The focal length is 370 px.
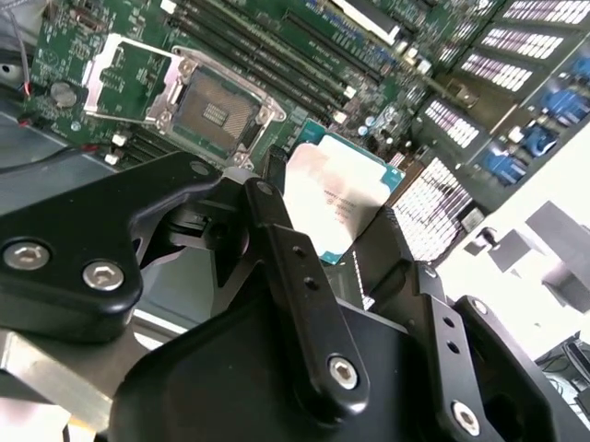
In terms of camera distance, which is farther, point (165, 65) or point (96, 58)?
point (165, 65)

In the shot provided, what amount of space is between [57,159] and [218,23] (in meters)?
0.168

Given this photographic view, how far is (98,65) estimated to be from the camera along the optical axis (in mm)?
239

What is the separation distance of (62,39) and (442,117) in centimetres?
29.6

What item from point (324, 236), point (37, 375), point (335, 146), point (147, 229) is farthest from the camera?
point (324, 236)

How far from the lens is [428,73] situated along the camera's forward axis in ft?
0.949

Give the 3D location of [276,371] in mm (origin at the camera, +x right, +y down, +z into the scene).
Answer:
(-3, 27, 65)

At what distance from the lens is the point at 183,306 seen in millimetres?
252

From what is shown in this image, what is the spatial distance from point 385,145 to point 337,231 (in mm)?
185

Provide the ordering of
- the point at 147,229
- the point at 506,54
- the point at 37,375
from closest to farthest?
the point at 37,375, the point at 147,229, the point at 506,54

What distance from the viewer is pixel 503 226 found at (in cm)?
18.8

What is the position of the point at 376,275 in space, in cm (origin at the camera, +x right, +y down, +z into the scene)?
(3.0, 2.1, 13.3)

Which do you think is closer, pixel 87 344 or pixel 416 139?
pixel 87 344

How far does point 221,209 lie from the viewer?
0.105 m

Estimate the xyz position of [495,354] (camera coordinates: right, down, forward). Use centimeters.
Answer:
(5.4, 3.7, 9.8)

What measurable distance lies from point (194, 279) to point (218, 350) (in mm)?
229

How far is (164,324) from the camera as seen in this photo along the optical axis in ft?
0.747

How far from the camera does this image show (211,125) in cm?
31.1

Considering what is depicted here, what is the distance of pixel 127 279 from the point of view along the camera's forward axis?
66mm

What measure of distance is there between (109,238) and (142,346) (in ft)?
0.073

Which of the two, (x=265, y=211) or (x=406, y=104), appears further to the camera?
(x=406, y=104)

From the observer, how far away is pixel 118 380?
0.060 meters
